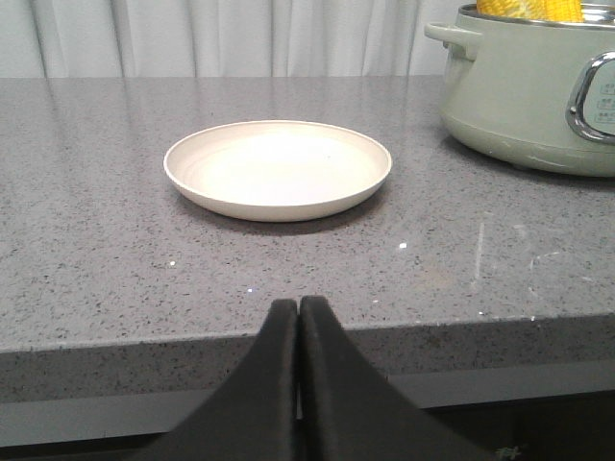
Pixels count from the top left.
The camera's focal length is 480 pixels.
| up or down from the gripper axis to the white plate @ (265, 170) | down |
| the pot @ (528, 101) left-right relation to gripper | right |
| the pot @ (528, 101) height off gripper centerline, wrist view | up 0.008m |
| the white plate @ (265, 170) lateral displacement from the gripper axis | left 0.023m |
